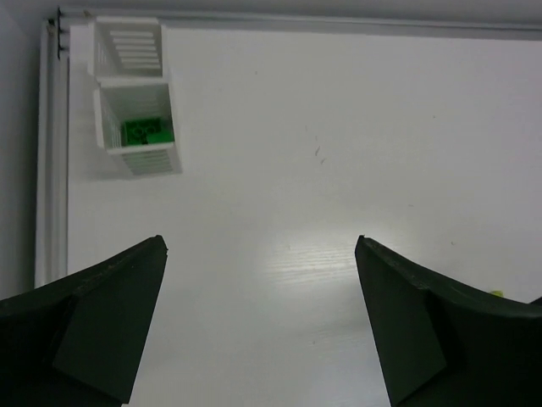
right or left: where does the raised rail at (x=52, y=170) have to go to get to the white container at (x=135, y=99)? Right
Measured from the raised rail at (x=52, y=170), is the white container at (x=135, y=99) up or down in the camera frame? Up
